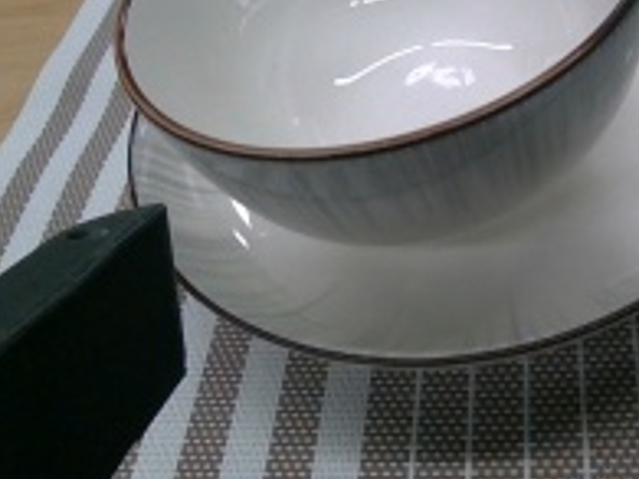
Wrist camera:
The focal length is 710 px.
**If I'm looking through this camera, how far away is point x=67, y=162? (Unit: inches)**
I'd say 10.4 in.

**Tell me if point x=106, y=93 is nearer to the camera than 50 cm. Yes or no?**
Yes

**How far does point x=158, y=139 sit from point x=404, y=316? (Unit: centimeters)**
Roughly 8.9 cm.

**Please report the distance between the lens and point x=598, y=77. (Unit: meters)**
I'd estimate 0.118 m.

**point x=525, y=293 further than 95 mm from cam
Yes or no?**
Yes

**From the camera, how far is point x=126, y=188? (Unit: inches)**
About 9.7 in from the camera.

